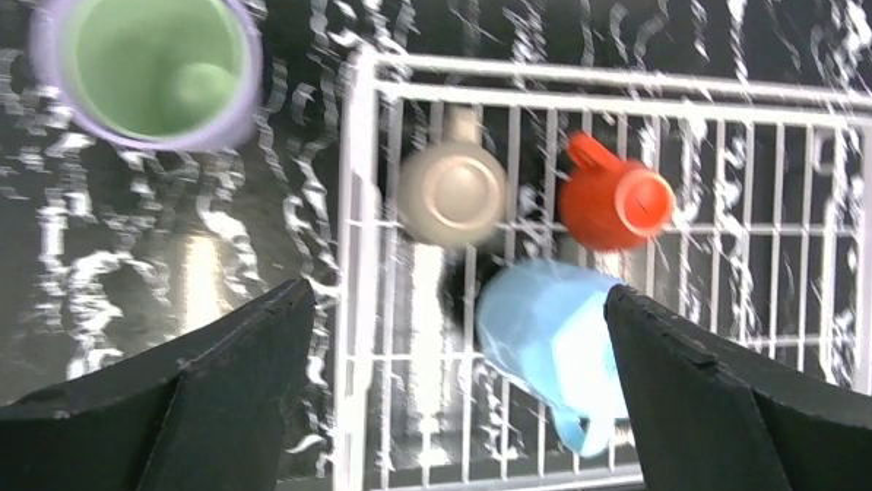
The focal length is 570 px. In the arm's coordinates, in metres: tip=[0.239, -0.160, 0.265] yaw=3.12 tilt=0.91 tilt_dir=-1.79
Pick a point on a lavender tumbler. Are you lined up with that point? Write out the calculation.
Lavender tumbler: pixel (143, 43)
Spot straight below the gripper: (375, 256)
Gap right in the image ≈ -0.132 m
Gap up in the image ≈ 0.117 m
Image right, in the arm's axes = (cos(yaw), sin(yaw)) = (cos(3.12), sin(3.12)) = (-1.000, 0.022)
Image up, in the arm's axes = (-sin(yaw), cos(yaw)) = (-0.022, -1.000)
Move = gap right × image right + gap up × image up = -0.132 × (-1.000, 0.022) + 0.117 × (-0.022, -1.000) = (0.129, -0.120) m
Goal = tip + move = (0.239, -0.160) + (0.129, -0.120) = (0.368, -0.280) m
Length of the move = √(0.129² + (-0.120)²) = 0.176 m
Lined up (within 0.02 m)? 0.176 ≥ 0.02, so no
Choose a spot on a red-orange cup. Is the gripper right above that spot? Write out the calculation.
Red-orange cup: pixel (615, 200)
Spot straight below the gripper: (375, 256)
Gap right in the image ≈ 0.129 m
Gap up in the image ≈ 0.037 m
Image right, in the arm's axes = (cos(yaw), sin(yaw)) = (cos(3.12), sin(3.12)) = (-1.000, 0.022)
Image up, in the arm's axes = (-sin(yaw), cos(yaw)) = (-0.022, -1.000)
Move = gap right × image right + gap up × image up = 0.129 × (-1.000, 0.022) + 0.037 × (-0.022, -1.000) = (-0.130, -0.034) m
Goal = tip + move = (0.239, -0.160) + (-0.130, -0.034) = (0.109, -0.194) m
Length of the move = √((-0.130)² + (-0.034)²) = 0.134 m
Lined up (within 0.02 m)? 0.134 ≥ 0.02, so no
